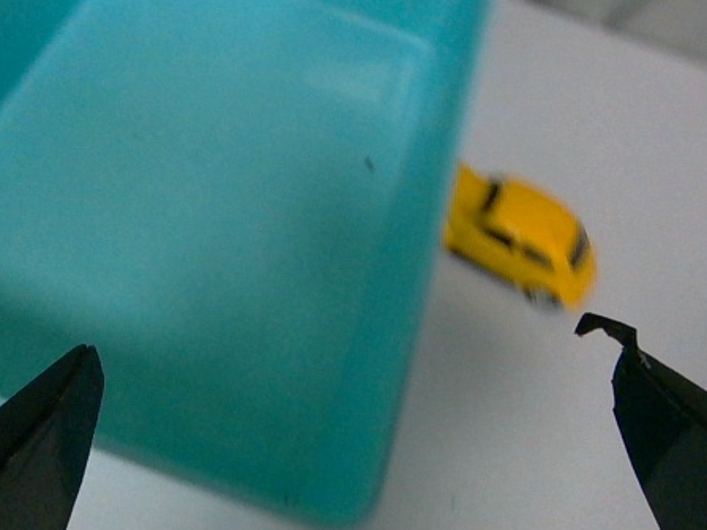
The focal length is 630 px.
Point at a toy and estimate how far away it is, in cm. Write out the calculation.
Location: (519, 237)
Edges: (497, 277), (546, 192)
Span in the image = sqrt((546 - 497)**2 + (277 - 192)**2) = 98 px
Real span ~ 5.1 cm
Depth = focal length * real span / span in the image = 630 * 5.1 / 98 = 32.8 cm
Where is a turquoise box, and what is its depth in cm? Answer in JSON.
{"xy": [163, 145], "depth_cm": 36.0}
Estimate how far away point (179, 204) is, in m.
0.34
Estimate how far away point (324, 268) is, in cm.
33.7
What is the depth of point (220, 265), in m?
0.33
